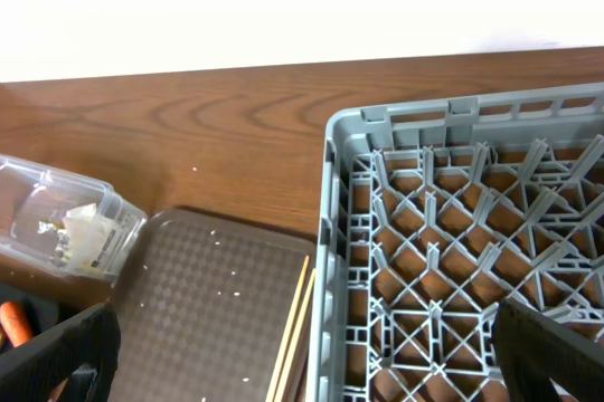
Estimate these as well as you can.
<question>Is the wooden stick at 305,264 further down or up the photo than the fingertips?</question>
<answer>up</answer>
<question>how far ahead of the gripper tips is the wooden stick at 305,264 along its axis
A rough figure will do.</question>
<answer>31cm</answer>
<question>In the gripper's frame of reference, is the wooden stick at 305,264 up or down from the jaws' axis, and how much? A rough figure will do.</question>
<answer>19cm down</answer>
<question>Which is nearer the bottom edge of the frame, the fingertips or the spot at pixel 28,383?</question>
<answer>the spot at pixel 28,383</answer>
